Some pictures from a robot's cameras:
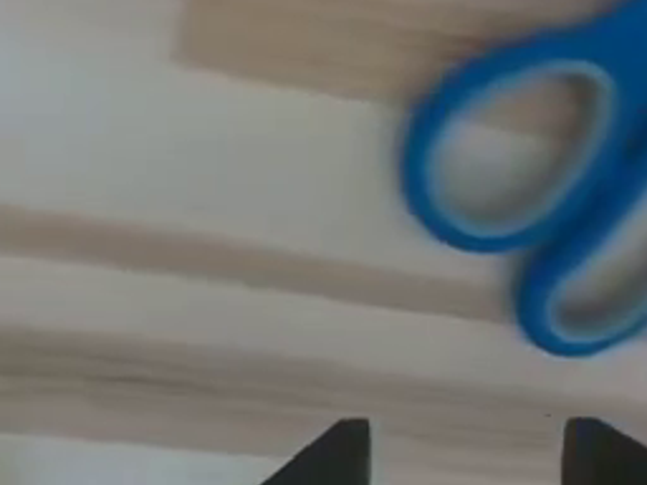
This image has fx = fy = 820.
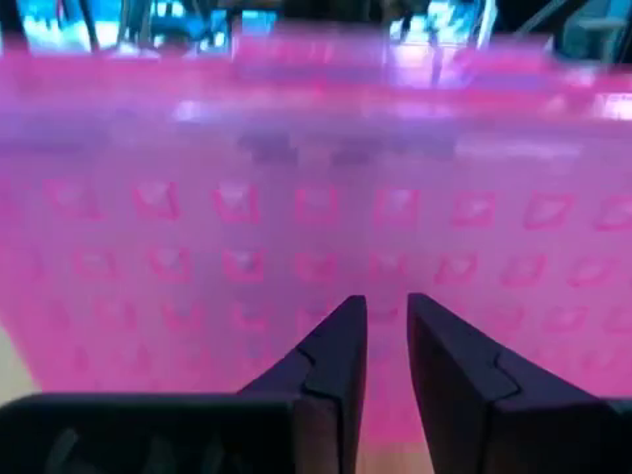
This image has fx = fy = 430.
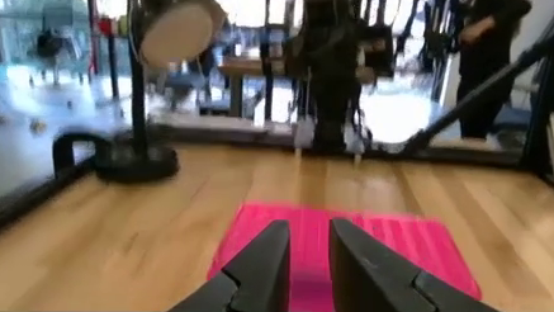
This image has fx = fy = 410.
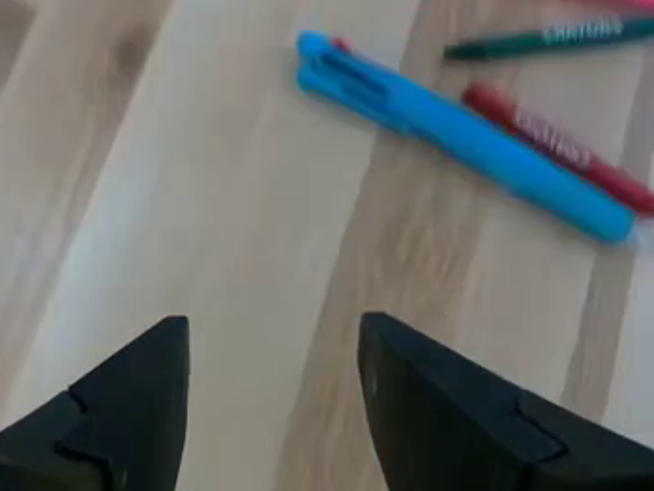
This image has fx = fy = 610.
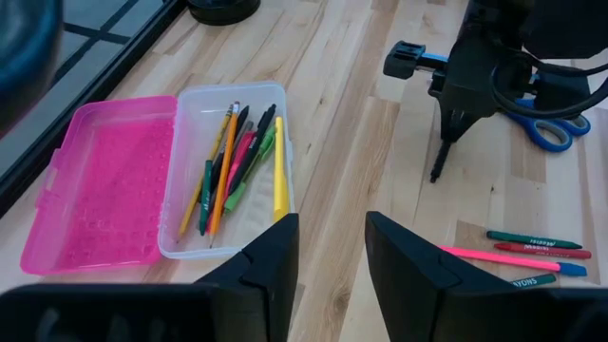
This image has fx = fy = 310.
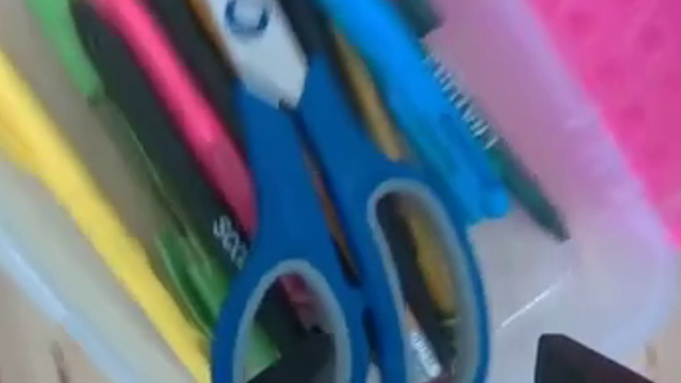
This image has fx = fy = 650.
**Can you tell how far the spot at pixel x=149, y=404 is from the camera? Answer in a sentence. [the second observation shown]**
The camera is 3.6 cm from the spot at pixel x=149, y=404.

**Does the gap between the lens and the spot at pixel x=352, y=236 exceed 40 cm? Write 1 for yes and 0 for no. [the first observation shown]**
0

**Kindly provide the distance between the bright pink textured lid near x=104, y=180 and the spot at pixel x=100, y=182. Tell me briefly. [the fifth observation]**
About 0.5 cm apart.

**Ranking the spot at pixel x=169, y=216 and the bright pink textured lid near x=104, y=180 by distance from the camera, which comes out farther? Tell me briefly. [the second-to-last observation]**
The bright pink textured lid near x=104, y=180.

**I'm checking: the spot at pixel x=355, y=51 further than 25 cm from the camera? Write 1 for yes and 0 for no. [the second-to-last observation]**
1

